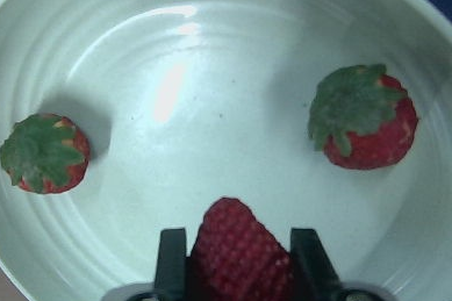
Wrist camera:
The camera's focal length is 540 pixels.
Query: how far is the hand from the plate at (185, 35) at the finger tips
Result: 7.2 cm
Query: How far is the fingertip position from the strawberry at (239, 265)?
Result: 2.2 cm
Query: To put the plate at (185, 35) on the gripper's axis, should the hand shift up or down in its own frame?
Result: up
